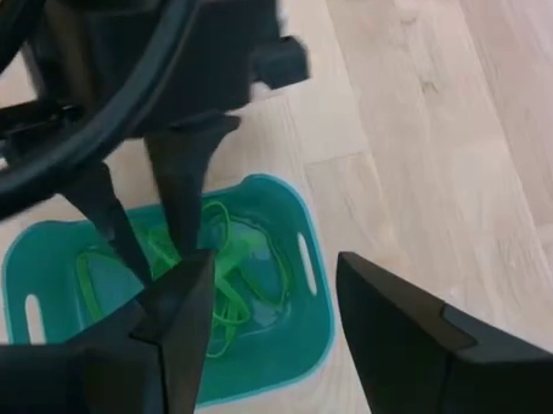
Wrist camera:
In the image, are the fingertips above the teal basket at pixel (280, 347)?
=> Yes.
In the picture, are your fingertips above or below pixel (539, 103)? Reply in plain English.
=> The fingertips appear below pixel (539, 103) in the picture.
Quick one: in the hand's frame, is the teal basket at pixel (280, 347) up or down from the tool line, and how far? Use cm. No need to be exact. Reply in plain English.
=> In the tool frame, the up-or-down offset from the tool line to the teal basket at pixel (280, 347) is 10cm down.
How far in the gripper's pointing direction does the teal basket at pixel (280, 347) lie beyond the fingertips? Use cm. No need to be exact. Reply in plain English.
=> Looking down the gripper's axis, the fingertips are behind the teal basket at pixel (280, 347) by 8cm.
